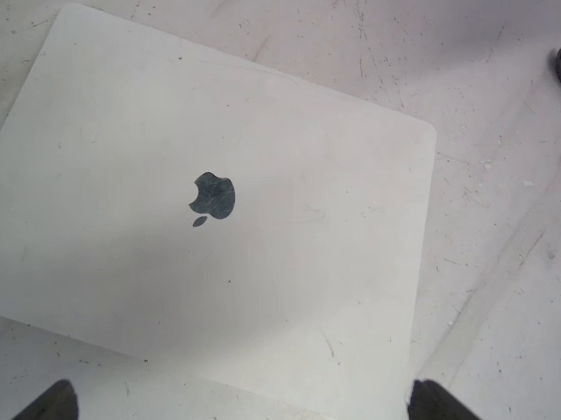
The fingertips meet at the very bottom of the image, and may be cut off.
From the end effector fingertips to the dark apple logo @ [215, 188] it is 6.1 inches.
